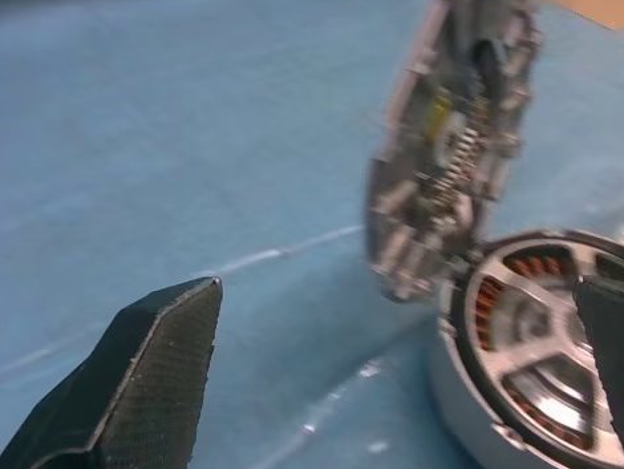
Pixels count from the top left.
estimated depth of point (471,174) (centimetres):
16
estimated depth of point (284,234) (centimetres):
22
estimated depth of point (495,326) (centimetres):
16
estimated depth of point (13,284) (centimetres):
19
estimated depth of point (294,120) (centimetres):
27
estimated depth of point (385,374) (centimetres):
17
